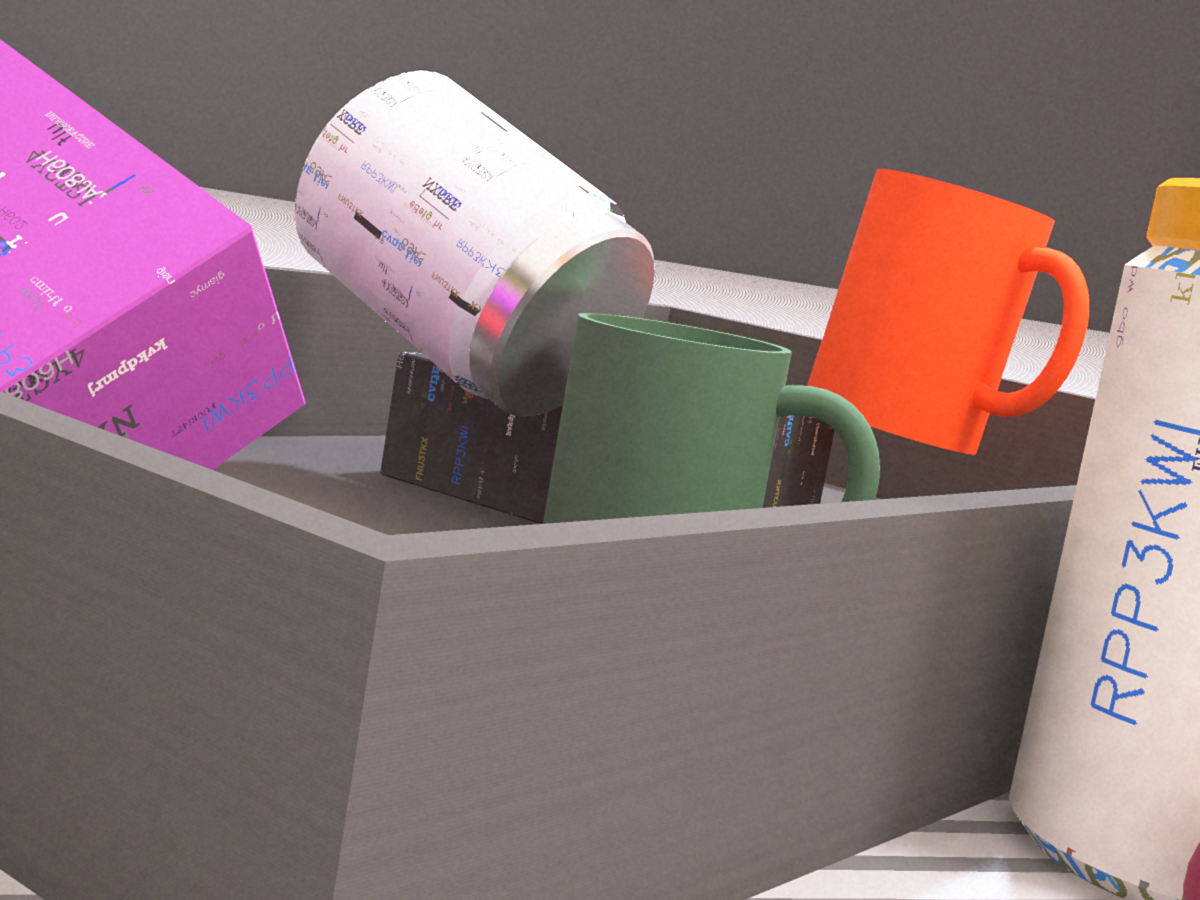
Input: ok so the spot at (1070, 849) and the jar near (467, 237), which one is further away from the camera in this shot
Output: jar near (467, 237)
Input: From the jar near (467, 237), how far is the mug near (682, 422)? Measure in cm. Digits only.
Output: 10.3
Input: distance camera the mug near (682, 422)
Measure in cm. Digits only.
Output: 52.2
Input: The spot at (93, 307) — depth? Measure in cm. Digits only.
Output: 37.3
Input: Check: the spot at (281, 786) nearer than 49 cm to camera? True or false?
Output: true
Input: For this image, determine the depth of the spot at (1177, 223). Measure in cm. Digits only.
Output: 34.9
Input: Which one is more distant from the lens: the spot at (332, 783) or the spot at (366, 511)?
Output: spot at (366, 511)
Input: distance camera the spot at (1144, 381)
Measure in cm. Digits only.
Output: 34.8
